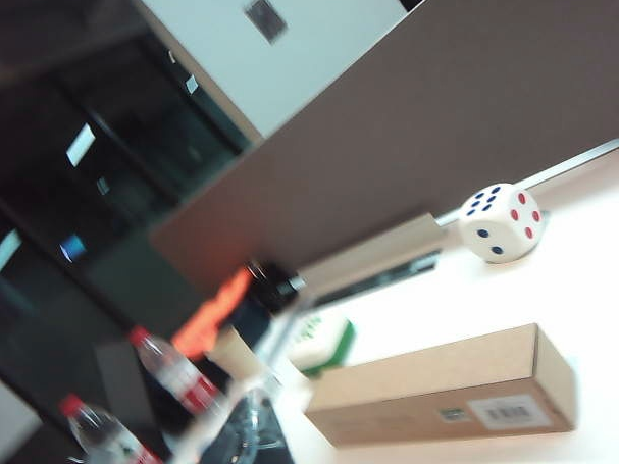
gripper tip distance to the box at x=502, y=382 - 368 mm
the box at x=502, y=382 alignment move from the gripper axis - 178 mm right, 247 mm down
